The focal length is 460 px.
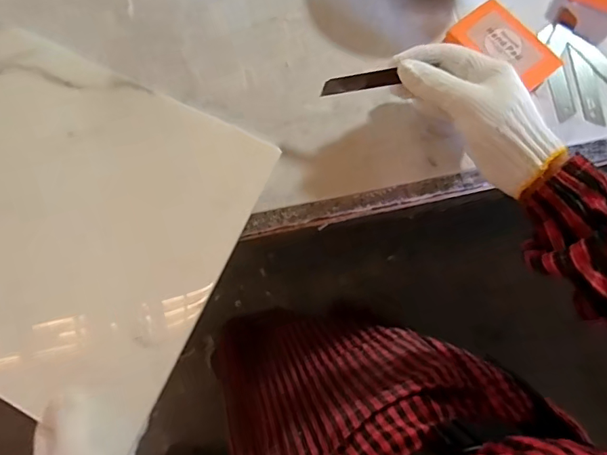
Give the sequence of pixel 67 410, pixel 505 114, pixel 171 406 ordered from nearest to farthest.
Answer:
pixel 505 114 → pixel 67 410 → pixel 171 406

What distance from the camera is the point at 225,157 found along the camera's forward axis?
0.437 m

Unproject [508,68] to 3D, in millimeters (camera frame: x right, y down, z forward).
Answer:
(161, -128, 366)

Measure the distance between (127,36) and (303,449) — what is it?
0.437 metres

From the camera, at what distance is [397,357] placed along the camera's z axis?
0.483 metres

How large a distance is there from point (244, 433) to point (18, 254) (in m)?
0.315

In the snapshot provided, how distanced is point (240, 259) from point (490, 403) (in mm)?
928

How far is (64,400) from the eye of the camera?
38.7cm

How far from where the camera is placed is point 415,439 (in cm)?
36.9

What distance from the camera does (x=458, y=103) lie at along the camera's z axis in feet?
1.166

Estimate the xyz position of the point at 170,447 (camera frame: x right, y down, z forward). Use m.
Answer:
(-0.323, 0.518, 1.151)

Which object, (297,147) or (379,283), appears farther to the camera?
(379,283)

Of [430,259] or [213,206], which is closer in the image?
[213,206]

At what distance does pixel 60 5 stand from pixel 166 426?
100.8 centimetres

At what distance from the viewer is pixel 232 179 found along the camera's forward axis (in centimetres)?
43.4

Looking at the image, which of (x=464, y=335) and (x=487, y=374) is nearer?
(x=487, y=374)

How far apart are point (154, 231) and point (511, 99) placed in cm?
32.3

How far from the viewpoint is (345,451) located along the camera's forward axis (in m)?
0.379

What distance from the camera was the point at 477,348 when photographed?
50.07 inches

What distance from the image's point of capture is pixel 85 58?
0.443 meters

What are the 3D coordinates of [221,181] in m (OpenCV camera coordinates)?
(-0.079, -0.046, 0.435)

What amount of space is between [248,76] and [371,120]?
0.131 m

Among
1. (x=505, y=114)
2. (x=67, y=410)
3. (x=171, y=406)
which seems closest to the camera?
(x=505, y=114)
